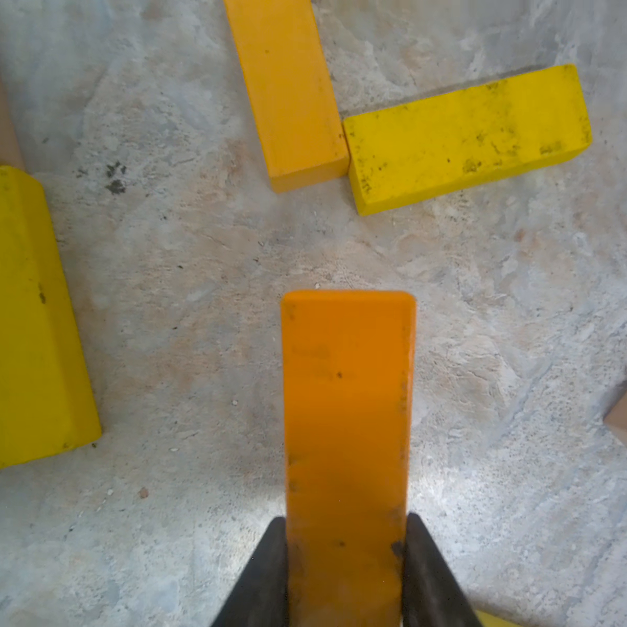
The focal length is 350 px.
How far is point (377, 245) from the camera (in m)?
0.134
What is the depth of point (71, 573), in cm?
12.6
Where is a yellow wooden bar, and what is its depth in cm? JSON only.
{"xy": [441, 144], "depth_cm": 12.3}
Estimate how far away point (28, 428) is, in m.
0.113
